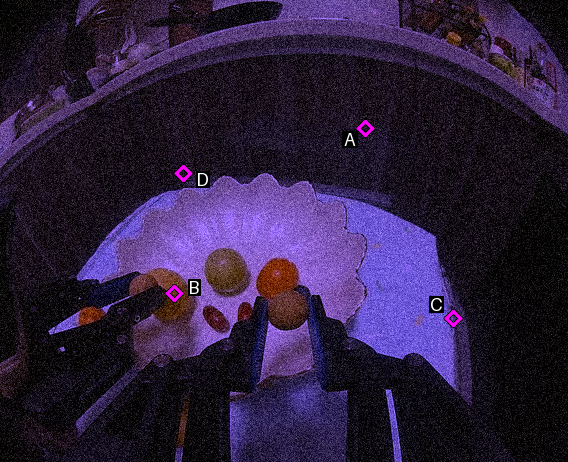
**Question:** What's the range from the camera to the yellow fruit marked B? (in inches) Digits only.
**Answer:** 7.5

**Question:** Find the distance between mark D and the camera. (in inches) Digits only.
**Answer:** 22.9

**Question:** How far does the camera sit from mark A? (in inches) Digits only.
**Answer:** 15.2

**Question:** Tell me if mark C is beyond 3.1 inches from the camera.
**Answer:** Yes

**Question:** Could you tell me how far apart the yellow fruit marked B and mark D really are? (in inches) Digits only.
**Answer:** 20.2

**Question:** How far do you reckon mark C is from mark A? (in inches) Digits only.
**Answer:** 14.9

